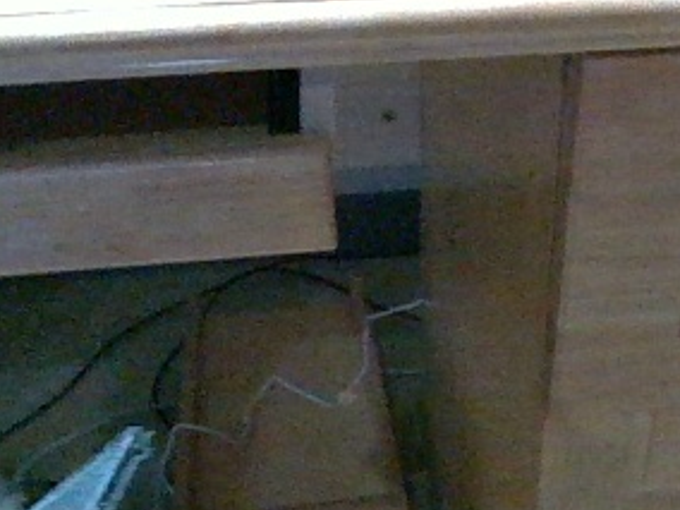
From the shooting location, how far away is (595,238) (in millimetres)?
418

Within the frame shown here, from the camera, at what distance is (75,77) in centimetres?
35.3

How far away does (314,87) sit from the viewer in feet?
1.220

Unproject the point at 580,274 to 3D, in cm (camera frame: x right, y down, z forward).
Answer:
(11.0, 0.9, 42.9)

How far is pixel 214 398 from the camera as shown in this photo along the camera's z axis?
115.3 centimetres

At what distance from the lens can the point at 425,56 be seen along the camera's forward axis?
14.25 inches

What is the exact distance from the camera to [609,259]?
425 mm

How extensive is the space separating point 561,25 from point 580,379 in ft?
0.611

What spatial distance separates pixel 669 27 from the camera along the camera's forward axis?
362mm

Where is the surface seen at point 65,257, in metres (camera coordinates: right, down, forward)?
(-0.106, 0.001, 0.380)

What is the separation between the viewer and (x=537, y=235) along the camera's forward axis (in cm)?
45.7

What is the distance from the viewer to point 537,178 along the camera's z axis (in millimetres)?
443

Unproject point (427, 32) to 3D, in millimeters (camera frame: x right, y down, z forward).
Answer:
(33, -84, 356)
